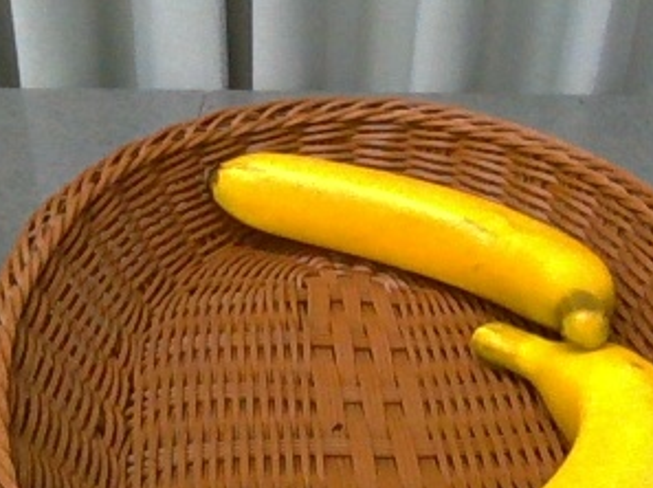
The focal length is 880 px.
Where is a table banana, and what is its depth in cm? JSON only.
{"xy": [467, 240], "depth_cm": 35.9}
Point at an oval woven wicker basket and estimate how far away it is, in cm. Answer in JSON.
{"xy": [247, 431], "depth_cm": 31.2}
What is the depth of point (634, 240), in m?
0.342
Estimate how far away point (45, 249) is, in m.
0.315
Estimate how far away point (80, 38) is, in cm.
64.7
